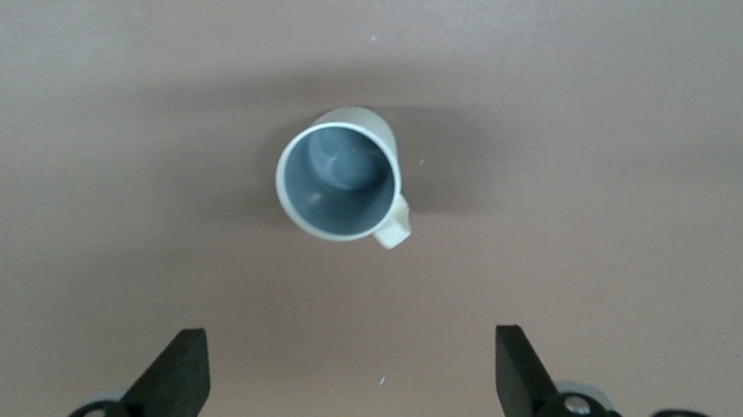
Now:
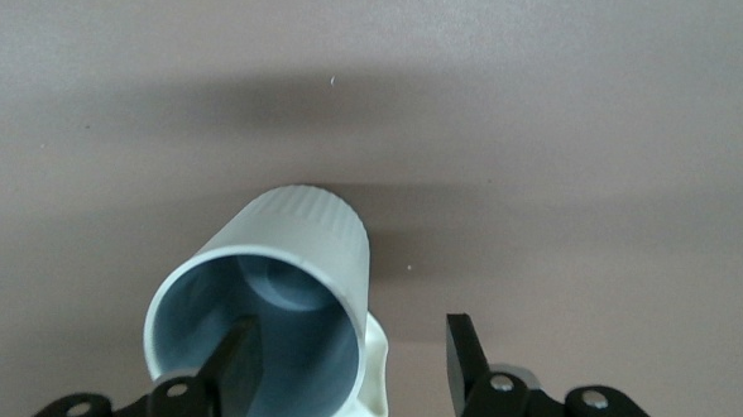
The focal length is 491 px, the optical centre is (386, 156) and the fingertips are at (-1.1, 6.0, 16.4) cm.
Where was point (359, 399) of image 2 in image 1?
[393, 218]
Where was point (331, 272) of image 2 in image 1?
[383, 139]
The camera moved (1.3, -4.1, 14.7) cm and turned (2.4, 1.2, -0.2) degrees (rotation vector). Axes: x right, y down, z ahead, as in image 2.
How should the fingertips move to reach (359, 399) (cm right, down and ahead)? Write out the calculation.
Same point in image 1: (393, 218)
Lens distortion: small
Without the rotation = (393, 218) rotated by (-2.4, -1.2, 0.2) degrees = (382, 239)
Disparity in y = 239 - 399 = -160 px
Pixels from centre = 239 - 156 = 83 px
Depth = (focal length * move down - pixels from centre * move ahead) / disparity = (491 * (-4.1) - 83 * 14.7) / (-160) = (-2013.1 - 1220.1) / (-160) = -3233.2 / (-160) = 20.2 cm
Right of the camera = (x - centre x) * depth / focal length = (359 - 386) * 20.2 / 491 = -1.1 cm
Down from the camera = (y - centre y) * depth / focal length = (399 - 156) * 20.2 / 491 = 10.0 cm
Offset = (right, down, depth) - fingertips = (-1.1, 10.0, 20.2) - (-1.1, 6.0, 16.4) = (0.0, 4.0, 3.8) cm
Between the fingers? no
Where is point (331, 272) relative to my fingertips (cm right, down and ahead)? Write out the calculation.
Same point in image 1: (383, 139)
Lens distortion: small
Without the rotation = (383, 139) rotated by (-2.4, -1.2, 0.2) degrees = (373, 160)
Disparity in y = 160 - 272 = -112 px
Pixels from centre = 160 - 156 = 4 px
Depth = (focal length * move down - pixels from centre * move ahead) / disparity = (491 * (-4.1) - 4 * 14.7) / (-112) = (-2013.1 - 58.8) / (-112) = -2071.9 / (-112) = 18.5 cm
Right of the camera = (x - centre x) * depth / focal length = (331 - 386) * 18.5 / 491 = -2.1 cm
Down from the camera = (y - centre y) * depth / focal length = (272 - 156) * 18.5 / 491 = 4.4 cm
Offset = (right, down, depth) - fingertips = (-2.1, 4.4, 18.5) - (-1.1, 6.0, 16.4) = (-1.0, -1.6, 2.1) cm
Between the fingers? no
